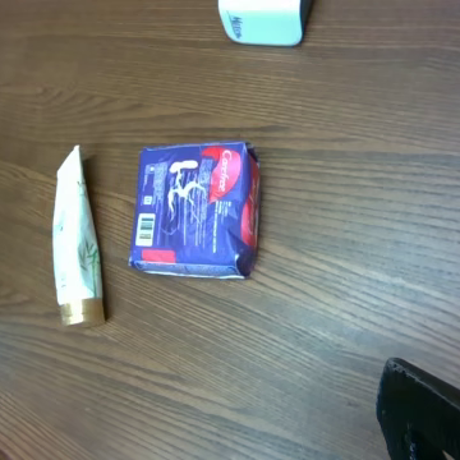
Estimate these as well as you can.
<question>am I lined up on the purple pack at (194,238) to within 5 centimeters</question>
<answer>No</answer>
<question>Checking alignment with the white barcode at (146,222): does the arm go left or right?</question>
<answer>Left</answer>
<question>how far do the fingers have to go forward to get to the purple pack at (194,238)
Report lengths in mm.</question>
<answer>281 millimeters</answer>
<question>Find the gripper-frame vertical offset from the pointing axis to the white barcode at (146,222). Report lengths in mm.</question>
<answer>Down 99 millimeters</answer>
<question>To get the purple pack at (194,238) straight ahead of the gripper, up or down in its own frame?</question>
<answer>Down</answer>
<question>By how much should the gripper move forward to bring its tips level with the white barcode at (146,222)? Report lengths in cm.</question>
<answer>31.4 centimeters</answer>
